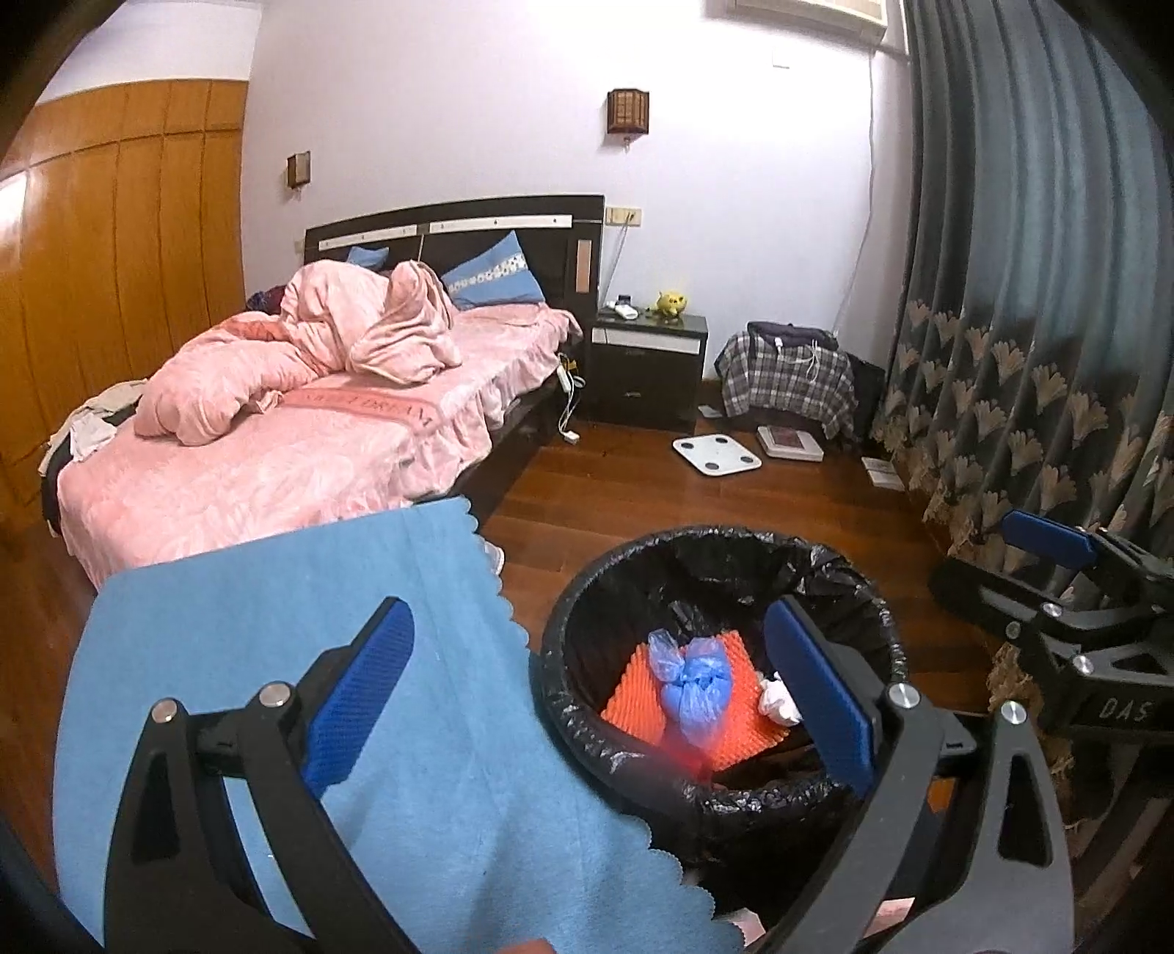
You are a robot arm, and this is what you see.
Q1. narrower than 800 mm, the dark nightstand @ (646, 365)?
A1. Yes.

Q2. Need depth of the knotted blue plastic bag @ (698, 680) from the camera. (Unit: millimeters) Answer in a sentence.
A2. Its depth is about 399 mm.

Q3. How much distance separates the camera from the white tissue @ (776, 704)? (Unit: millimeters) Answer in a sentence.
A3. The depth is 383 mm.

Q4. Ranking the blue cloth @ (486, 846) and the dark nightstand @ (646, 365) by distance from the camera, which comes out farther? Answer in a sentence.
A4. The dark nightstand lies farther out.

